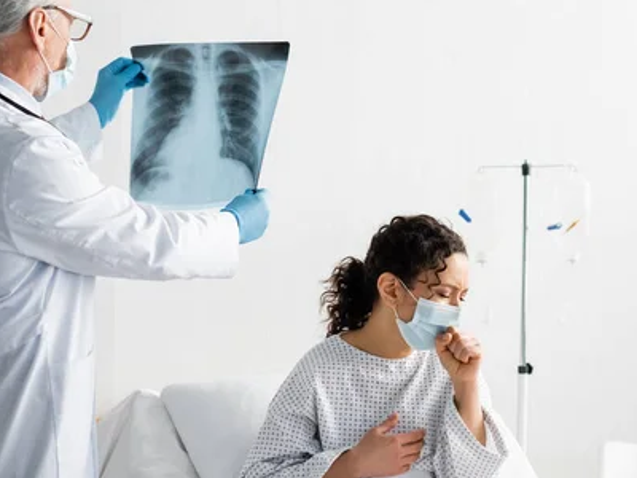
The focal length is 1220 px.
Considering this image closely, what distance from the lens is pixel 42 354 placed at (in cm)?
164

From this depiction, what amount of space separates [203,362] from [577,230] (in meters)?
0.97

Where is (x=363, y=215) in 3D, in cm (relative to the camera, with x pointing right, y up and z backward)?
(11, 6, -301)

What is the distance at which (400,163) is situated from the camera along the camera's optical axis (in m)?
3.04

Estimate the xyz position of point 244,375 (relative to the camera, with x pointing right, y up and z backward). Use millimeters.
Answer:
(-181, -333, -2974)

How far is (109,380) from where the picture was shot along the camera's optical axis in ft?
9.57

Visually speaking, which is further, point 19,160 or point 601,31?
point 601,31

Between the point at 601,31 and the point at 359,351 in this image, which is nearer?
the point at 359,351

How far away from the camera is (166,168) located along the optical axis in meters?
2.64

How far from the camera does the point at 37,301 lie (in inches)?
65.0

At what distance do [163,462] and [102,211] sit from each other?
39.8 inches

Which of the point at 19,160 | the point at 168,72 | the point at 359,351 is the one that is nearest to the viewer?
the point at 19,160

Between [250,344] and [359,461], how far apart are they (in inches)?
40.3

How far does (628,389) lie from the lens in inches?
125

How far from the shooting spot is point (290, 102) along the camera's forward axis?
297 cm

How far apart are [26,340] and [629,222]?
1946mm

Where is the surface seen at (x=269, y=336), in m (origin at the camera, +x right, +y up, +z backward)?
(-0.12, -0.24, -2.99)

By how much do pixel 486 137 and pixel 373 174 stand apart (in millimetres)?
310

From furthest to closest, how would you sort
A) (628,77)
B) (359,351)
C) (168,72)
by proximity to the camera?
(628,77), (168,72), (359,351)

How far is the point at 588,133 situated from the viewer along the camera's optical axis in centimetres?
313

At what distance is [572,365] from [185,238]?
1.72 m

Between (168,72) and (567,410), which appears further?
(567,410)

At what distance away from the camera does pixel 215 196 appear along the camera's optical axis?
2.59 m
